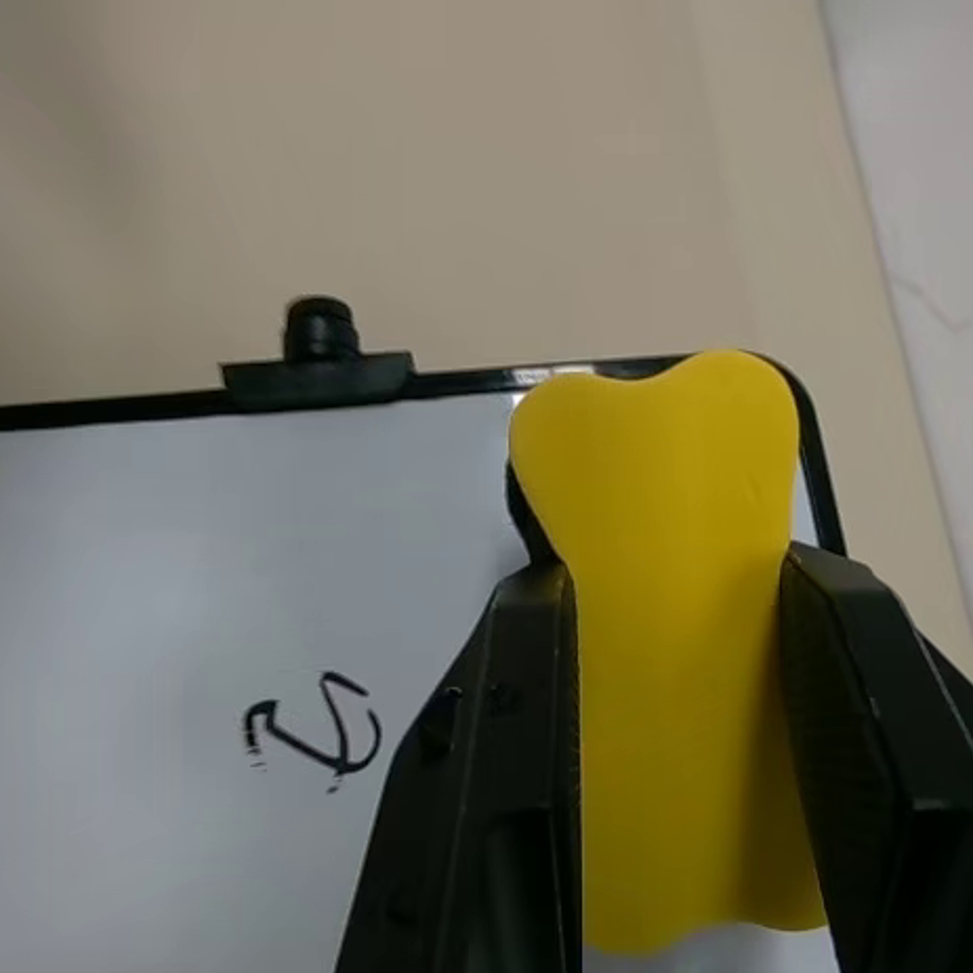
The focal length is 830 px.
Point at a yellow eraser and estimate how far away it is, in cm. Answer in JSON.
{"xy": [671, 633], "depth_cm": 9.4}
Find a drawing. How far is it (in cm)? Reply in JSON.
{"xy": [314, 732], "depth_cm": 12.8}
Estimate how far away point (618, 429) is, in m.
0.10
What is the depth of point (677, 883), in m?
0.09
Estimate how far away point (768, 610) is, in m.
0.10
